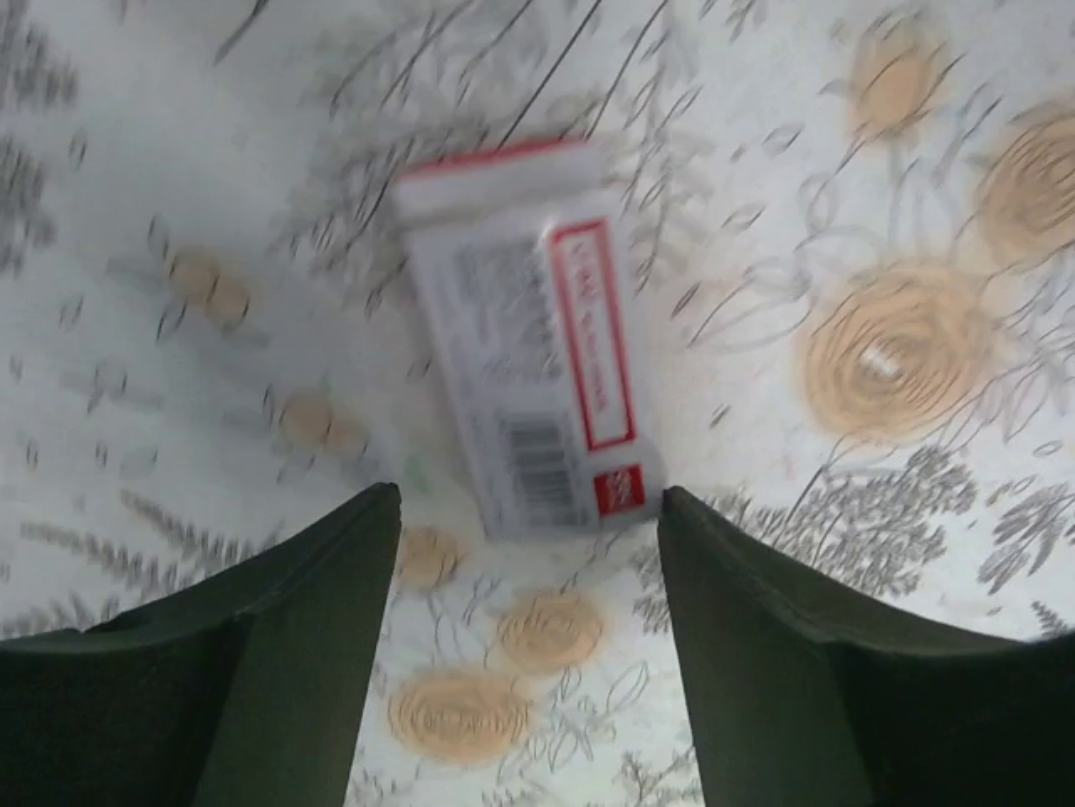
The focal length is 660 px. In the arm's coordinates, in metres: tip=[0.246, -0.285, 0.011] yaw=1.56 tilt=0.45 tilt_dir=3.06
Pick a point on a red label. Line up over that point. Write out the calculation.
Red label: at (617, 488)
Spot straight below the gripper: (524, 494)
Error right in the picture ≈ 0.019 m
Error up in the picture ≈ 0.010 m
Picture right, in the arm's axes = (cos(yaw), sin(yaw)) = (cos(1.56), sin(1.56)) = (0.011, 1.000)
Picture up, in the arm's axes = (-sin(yaw), cos(yaw)) = (-1.000, 0.011)
Move = error right × picture right + error up × picture up = 0.019 × (0.011, 1.000) + 0.010 × (-1.000, 0.011) = (-0.010, 0.019) m
Target = tip + move = (0.246, -0.285) + (-0.010, 0.019) = (0.236, -0.266) m
Length of the move = √((-0.010)² + 0.019²) = 0.021 m
Lined up before the move (within 0.02 m)? 0.021 ≥ 0.02, so no
